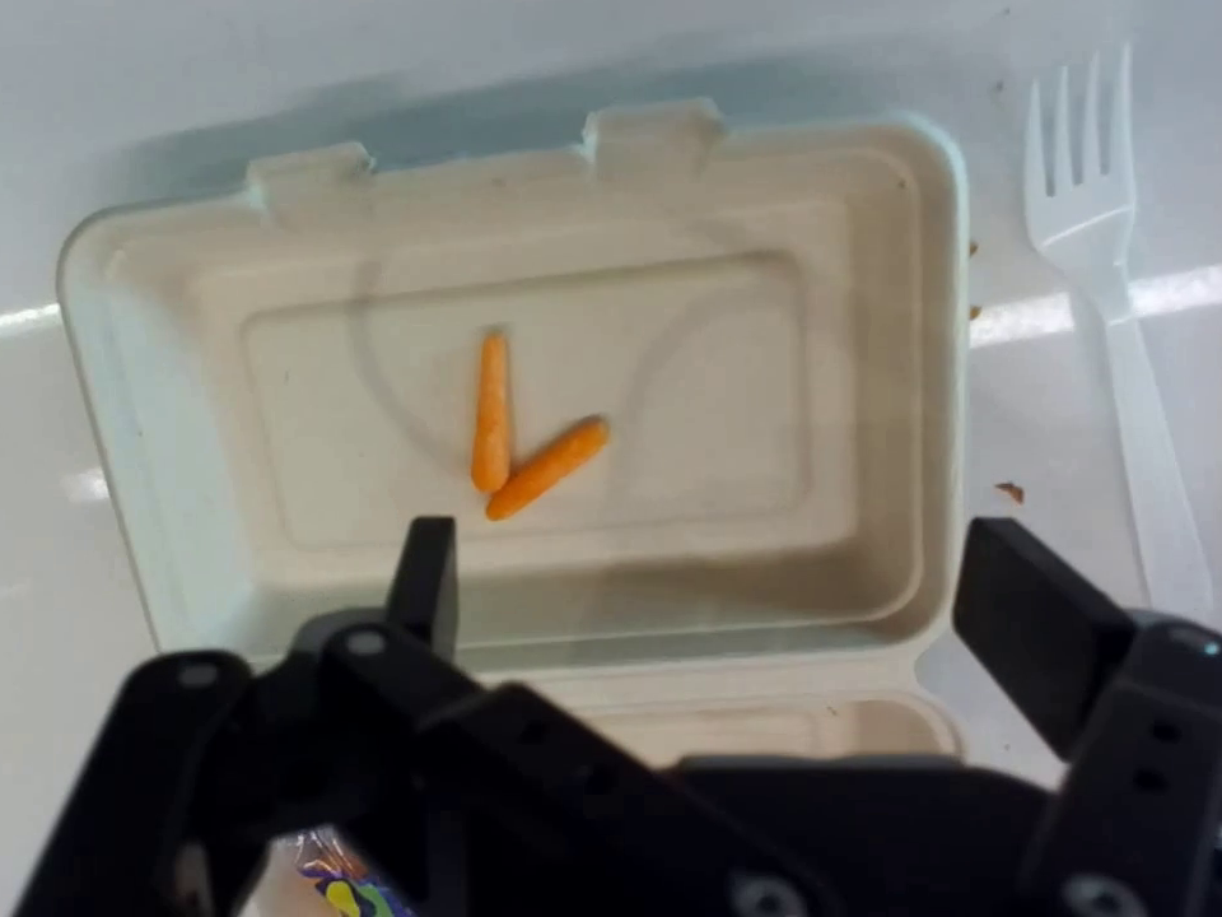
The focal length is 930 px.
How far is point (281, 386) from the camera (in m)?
0.280
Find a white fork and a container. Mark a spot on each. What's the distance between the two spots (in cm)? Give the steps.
White fork: pixel (1078, 208), depth ≈ 24.5 cm
Container: pixel (710, 269), depth ≈ 25.6 cm
Difference in the image plane ≈ 9.5 cm
Depth difference = 25.6 - 24.5 = 1.1 cm
Straight-line distance = sqrt(difference in the image plane^2 + depth difference^2) = sqrt(9.5^2 + 1.1^2) = 9.6 cm
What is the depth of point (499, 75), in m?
0.246
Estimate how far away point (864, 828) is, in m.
0.088
